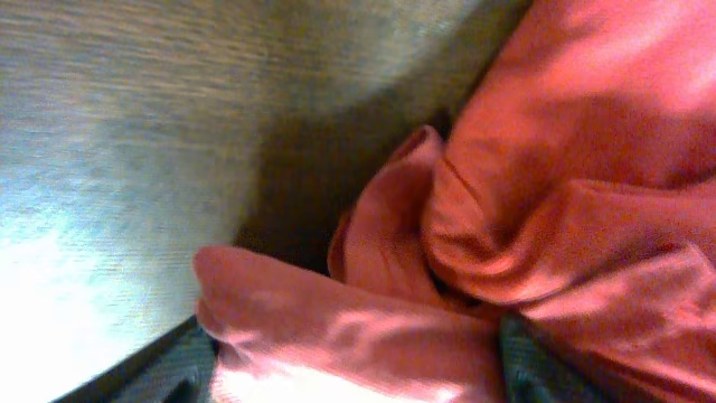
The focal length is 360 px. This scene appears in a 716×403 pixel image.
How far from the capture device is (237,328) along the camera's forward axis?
7.6 centimetres

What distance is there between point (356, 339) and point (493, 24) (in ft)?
0.276

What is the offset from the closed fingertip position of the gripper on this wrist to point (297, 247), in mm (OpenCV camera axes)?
(-19, -19, 19)

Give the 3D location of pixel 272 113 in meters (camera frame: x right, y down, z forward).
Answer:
(-0.022, -0.022, 0.091)

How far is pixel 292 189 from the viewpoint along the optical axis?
0.104m

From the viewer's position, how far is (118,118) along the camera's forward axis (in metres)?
0.083

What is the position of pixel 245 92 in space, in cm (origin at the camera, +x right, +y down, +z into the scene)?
(-2.8, -2.6, 8.7)

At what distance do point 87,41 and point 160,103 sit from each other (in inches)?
0.68

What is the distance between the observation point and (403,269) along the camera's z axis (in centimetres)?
9.4

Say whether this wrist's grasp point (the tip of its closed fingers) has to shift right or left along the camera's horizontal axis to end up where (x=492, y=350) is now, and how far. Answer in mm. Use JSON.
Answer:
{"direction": "right", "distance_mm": 33}

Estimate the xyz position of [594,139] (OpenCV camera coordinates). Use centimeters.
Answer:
(6.3, -1.7, 9.7)

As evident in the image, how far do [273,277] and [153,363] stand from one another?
0.027m

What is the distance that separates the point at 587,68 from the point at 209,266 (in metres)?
0.104

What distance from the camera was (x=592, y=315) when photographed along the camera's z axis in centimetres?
8.9

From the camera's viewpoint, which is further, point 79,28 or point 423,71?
point 423,71

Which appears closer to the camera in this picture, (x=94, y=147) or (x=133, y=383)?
(x=133, y=383)

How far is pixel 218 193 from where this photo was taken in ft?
0.326

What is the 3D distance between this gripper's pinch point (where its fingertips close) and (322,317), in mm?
21

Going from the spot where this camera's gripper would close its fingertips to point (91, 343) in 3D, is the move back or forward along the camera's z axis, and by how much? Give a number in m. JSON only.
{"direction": "forward", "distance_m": 0.020}

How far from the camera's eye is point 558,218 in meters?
0.091

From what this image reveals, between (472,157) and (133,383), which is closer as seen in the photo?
(133,383)

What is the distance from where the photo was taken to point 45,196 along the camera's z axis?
0.088 meters

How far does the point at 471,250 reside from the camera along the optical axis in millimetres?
92

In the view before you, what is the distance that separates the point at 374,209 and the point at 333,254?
16mm

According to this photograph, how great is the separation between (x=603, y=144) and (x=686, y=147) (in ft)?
0.084
